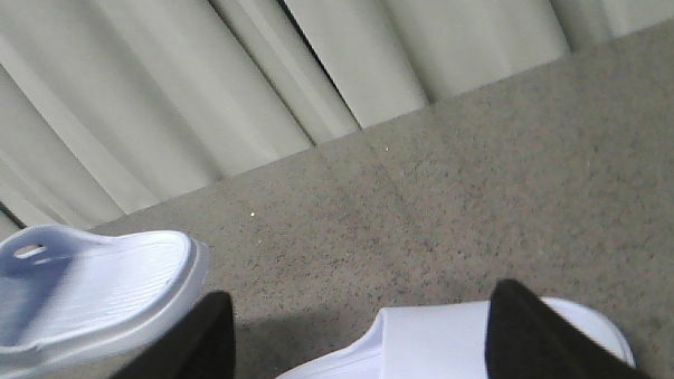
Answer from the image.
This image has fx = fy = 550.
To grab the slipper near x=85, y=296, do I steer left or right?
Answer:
Left
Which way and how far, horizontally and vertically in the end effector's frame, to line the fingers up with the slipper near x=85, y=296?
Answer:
Left: 17.6 cm / down: 12.7 cm
